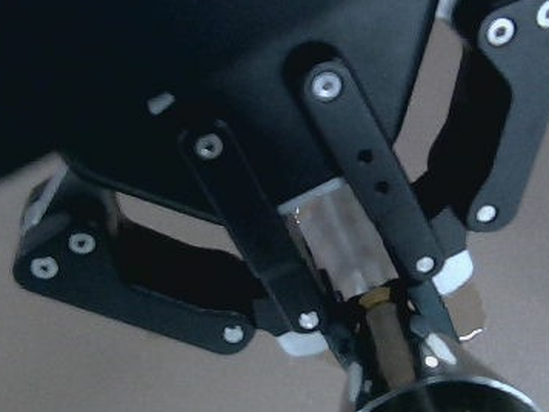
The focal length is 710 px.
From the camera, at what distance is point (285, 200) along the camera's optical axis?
0.502 feet

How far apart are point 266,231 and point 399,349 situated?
0.04 metres

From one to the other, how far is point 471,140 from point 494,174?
0.037 ft

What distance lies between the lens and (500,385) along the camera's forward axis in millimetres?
129

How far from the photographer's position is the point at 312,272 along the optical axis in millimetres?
166

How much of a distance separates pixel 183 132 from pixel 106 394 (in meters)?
0.26

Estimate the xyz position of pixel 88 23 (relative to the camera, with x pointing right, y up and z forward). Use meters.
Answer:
(-0.025, 0.024, 0.097)

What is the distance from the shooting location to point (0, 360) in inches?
14.08

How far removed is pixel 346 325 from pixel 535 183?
208mm

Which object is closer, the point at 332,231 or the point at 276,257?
the point at 276,257

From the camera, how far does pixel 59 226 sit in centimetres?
14.8

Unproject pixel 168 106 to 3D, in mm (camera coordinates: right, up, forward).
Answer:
(-20, 19, 137)

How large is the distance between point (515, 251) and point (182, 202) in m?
0.25

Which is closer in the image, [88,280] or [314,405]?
[88,280]

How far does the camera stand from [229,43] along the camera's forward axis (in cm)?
10.1

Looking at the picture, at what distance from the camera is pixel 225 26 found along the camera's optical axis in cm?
10.0

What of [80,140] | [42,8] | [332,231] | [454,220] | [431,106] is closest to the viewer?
[42,8]

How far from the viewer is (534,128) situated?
0.15 m

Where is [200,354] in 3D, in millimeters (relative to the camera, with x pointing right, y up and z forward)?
(-38, -76, 359)

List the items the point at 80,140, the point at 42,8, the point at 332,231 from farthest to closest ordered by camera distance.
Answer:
the point at 332,231
the point at 80,140
the point at 42,8

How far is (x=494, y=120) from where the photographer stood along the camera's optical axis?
0.15 meters

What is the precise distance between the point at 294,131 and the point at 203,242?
8.47 inches
